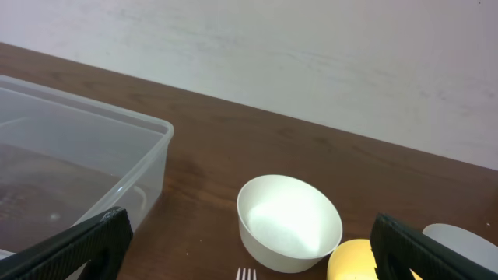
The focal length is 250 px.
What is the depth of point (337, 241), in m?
0.260
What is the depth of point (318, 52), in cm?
52.0
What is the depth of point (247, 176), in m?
0.393
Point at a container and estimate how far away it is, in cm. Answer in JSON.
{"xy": [83, 148], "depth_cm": 33.0}
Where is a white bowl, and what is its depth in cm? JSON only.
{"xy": [289, 218], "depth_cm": 33.3}
